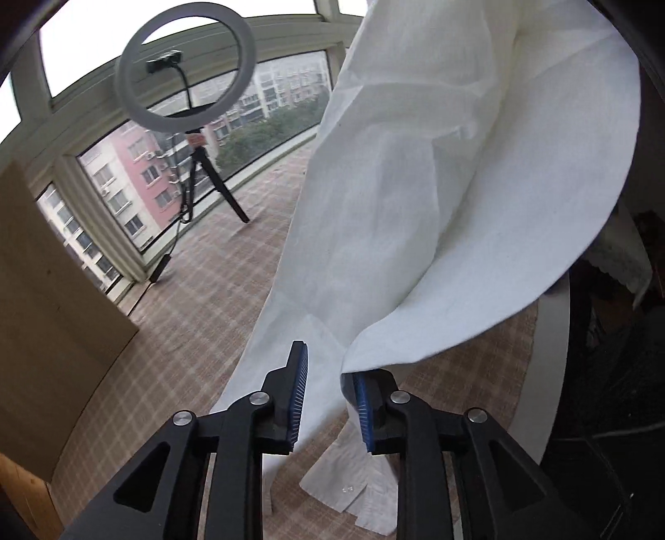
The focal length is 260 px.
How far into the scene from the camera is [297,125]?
30.06 inches

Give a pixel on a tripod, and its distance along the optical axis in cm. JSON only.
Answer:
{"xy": [198, 153], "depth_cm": 42.4}

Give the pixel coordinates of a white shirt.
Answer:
[449, 200]

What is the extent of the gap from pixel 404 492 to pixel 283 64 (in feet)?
3.032

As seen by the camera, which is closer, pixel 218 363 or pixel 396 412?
pixel 396 412

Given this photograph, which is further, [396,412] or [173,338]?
[173,338]

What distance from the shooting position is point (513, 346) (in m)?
0.271

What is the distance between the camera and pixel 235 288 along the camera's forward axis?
41.2 cm

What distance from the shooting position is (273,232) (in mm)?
486

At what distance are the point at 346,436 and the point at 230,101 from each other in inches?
22.77

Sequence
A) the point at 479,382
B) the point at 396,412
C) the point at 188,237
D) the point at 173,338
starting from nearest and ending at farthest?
1. the point at 396,412
2. the point at 479,382
3. the point at 173,338
4. the point at 188,237

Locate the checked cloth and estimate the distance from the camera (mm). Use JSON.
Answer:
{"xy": [200, 291], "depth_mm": 422}

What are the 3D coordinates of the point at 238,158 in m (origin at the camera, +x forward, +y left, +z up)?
(0.649, 0.268, 0.359)

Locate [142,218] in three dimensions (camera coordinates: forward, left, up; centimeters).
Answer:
(48.9, 46.5, 15.3)

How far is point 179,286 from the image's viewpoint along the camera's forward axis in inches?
17.37

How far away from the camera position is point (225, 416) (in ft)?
0.219

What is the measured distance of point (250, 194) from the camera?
1.983 ft

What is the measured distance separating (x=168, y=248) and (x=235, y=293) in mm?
287

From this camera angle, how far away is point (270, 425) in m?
0.068

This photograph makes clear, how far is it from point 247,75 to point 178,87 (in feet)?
0.530
